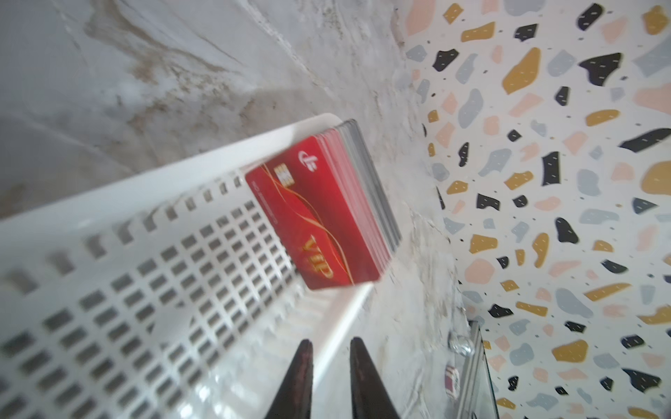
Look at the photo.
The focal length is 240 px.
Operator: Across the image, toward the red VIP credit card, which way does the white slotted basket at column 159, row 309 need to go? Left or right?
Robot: right
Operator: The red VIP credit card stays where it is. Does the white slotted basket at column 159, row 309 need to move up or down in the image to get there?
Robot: up
